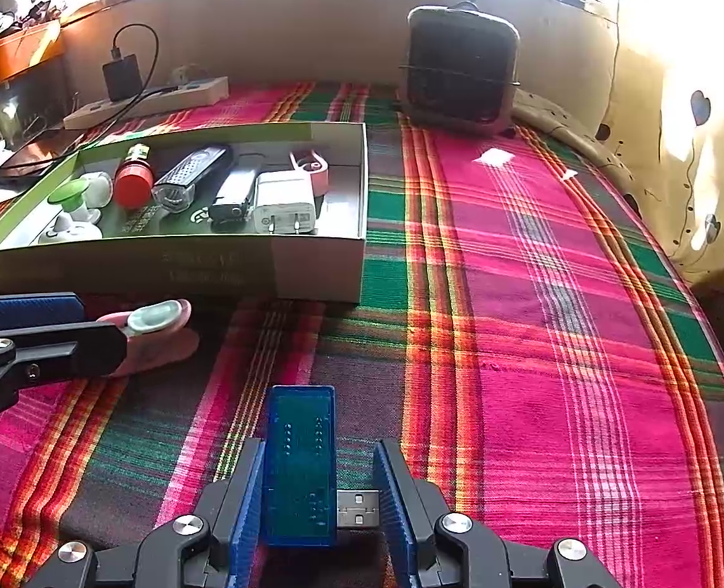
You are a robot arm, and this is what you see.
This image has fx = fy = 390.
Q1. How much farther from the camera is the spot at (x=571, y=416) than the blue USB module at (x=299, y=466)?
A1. About 0.032 m further away.

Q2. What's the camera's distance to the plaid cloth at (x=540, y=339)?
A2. Roughly 0.170 m from the viewpoint.

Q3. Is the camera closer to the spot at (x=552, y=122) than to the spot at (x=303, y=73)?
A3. yes

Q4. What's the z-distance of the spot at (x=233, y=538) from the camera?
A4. Maybe 0.066 m.

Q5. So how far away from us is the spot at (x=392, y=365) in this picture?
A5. It's about 0.154 m away.

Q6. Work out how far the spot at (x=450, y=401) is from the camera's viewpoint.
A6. Its depth is about 0.142 m.

